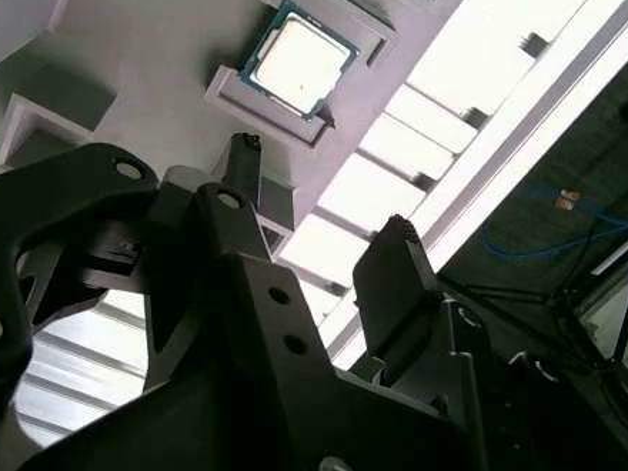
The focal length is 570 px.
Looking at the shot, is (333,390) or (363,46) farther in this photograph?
(363,46)

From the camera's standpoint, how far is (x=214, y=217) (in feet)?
0.349

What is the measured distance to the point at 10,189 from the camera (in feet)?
0.287

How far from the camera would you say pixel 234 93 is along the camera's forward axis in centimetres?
24.7

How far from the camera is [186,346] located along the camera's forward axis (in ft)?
0.316

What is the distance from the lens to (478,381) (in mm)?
98

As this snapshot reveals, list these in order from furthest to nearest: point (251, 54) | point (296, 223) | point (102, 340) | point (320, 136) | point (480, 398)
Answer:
point (102, 340), point (296, 223), point (320, 136), point (251, 54), point (480, 398)

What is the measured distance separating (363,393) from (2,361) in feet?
0.167

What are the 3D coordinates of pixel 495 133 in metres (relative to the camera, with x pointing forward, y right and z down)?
(0.281, 0.088, -0.050)

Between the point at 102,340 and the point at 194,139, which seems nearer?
the point at 194,139

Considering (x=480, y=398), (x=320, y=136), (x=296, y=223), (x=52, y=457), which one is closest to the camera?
(x=52, y=457)

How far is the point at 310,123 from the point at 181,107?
0.193 ft

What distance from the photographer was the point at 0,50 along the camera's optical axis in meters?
0.178

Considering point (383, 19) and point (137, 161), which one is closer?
point (137, 161)

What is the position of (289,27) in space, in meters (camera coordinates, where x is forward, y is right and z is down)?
(0.226, -0.010, -0.083)

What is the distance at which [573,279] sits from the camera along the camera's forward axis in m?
1.338

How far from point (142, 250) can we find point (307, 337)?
4.4 centimetres

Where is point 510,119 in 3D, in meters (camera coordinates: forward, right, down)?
(0.277, 0.094, -0.056)

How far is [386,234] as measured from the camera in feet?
0.520

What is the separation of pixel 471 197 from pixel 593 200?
1.161m

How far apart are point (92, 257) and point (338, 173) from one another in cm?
19.2

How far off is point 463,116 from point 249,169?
0.172 m

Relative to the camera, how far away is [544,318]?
4.703ft
